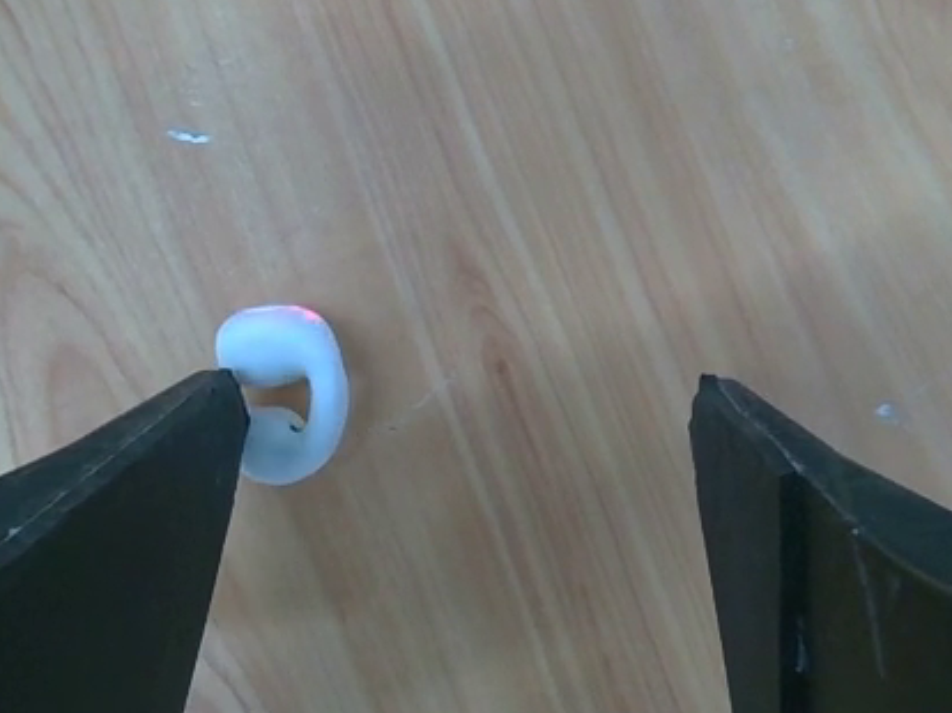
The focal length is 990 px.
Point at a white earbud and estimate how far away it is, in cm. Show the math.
Location: (274, 339)
Edge pixels: (267, 306), (307, 477)
Apparent size = sqrt((307 - 267)^2 + (477 - 306)^2) = 176 px
True size ≈ 2.8 cm
Depth = focal length * true size / apparent size = 990 * 2.8 / 176 = 15.8 cm
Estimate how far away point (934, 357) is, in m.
0.170
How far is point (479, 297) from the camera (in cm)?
16.5
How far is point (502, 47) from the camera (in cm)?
16.5
